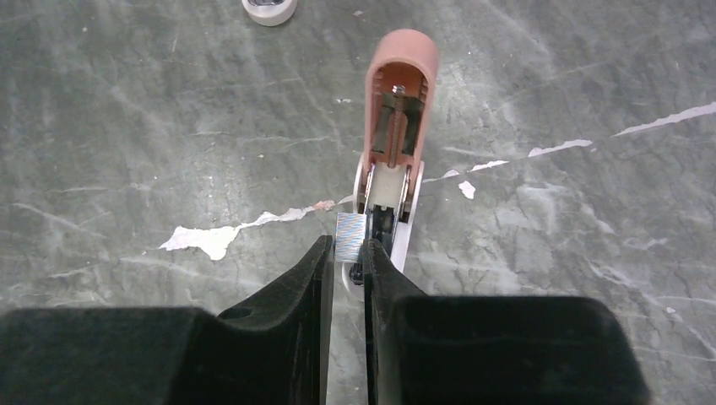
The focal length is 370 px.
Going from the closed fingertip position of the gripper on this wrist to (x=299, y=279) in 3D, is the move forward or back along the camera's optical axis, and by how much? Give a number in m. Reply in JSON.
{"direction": "back", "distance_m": 0.053}

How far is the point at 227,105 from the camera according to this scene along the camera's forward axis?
186 millimetres

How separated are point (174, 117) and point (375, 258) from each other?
138 mm

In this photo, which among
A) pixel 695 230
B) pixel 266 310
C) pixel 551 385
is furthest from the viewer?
pixel 695 230

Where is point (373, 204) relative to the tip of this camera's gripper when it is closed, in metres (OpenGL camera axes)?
(0.009, 0.017, -0.003)

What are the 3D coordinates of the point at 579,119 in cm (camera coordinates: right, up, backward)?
(10.4, 3.9, -17.5)

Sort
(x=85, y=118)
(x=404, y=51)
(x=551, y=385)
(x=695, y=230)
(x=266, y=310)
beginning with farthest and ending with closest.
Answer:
1. (x=85, y=118)
2. (x=695, y=230)
3. (x=404, y=51)
4. (x=266, y=310)
5. (x=551, y=385)

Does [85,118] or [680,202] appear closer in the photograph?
[680,202]

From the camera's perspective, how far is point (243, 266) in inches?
6.95

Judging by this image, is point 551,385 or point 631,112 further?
point 631,112

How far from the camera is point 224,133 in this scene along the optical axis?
18.4cm

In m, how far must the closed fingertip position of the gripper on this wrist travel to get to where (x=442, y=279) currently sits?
0.05

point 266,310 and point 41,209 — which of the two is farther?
point 41,209

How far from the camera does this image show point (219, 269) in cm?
17.7

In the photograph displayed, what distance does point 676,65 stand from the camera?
176mm

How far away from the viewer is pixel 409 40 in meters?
0.11

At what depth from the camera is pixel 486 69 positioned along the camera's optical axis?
180mm

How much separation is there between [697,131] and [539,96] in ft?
0.24

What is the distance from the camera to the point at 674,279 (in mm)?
165

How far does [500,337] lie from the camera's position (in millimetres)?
32

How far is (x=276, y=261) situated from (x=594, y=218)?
15.2 centimetres

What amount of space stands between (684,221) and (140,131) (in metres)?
0.27

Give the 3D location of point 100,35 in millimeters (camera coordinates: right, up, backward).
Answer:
(-142, 88, -194)

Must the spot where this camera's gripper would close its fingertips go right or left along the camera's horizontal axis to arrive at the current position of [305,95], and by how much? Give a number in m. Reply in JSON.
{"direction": "left", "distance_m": 0.024}

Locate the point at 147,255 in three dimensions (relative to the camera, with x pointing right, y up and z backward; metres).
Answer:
(-0.107, -0.027, -0.180)

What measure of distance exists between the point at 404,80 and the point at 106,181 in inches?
6.35

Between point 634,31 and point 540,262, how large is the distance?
12.4cm
